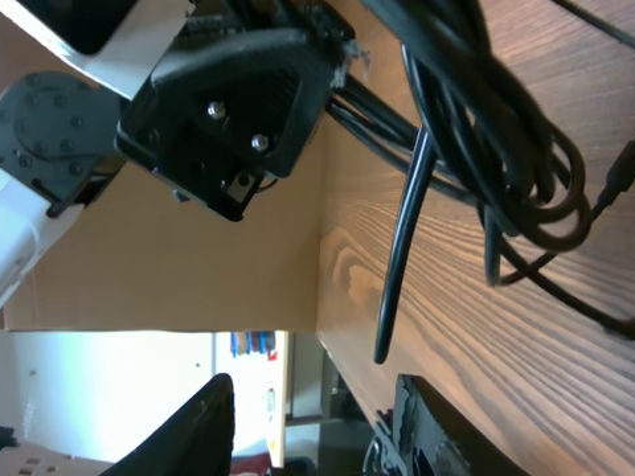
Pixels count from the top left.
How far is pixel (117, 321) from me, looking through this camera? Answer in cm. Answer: The camera is 82.3 centimeters from pixel (117, 321).
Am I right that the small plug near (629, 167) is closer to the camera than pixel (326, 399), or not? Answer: yes
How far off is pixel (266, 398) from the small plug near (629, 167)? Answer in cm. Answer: approx 247.8 centimeters
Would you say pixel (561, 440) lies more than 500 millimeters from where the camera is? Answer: no
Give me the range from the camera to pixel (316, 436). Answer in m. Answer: Depth: 2.391 meters.
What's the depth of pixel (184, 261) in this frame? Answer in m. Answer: About 0.822 meters from the camera.
